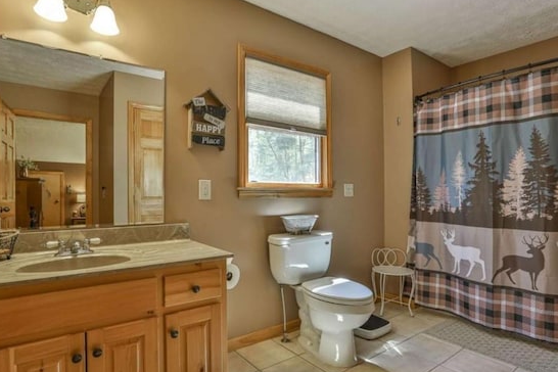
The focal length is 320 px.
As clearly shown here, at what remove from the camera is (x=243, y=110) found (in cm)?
219

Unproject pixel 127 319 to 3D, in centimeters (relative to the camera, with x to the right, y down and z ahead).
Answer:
(-62, 54, 125)

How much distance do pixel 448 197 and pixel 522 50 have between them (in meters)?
1.54

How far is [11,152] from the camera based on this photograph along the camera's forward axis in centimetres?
149

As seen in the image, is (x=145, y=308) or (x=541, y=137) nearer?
(x=145, y=308)

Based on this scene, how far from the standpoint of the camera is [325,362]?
200cm

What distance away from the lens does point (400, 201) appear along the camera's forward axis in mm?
3082

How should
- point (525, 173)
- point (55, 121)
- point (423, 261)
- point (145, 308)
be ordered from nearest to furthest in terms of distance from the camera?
point (145, 308) < point (55, 121) < point (525, 173) < point (423, 261)

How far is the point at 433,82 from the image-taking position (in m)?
3.23

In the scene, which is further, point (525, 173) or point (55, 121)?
point (525, 173)

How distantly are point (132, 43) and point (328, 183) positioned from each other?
171 cm

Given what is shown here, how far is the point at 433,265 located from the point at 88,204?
270 centimetres

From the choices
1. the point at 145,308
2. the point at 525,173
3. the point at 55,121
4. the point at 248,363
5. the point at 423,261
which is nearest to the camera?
the point at 145,308

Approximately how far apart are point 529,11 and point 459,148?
105 cm

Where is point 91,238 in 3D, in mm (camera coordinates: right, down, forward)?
(-990, 278, 1623)

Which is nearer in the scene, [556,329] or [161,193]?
[161,193]

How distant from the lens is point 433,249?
2821 millimetres

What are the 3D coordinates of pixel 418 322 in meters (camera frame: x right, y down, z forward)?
(1.13, 1.12, 2.63)

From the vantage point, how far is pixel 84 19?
1.65 m

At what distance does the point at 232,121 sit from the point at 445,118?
185 centimetres

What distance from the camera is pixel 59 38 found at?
1582 mm

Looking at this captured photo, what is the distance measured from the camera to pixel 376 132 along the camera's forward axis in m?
3.12

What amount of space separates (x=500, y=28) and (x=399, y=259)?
2.09 m
